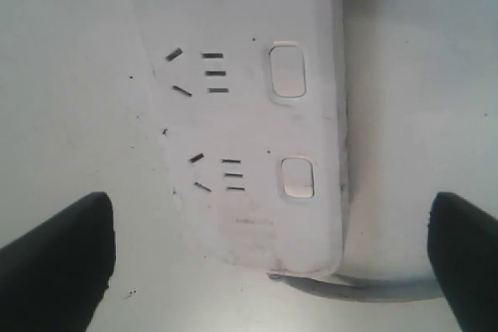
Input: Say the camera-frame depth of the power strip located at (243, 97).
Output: 140 mm.
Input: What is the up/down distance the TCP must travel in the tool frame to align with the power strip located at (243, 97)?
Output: Up by 27 mm.
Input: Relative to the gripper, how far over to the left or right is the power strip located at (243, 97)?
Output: Left by 10 mm.
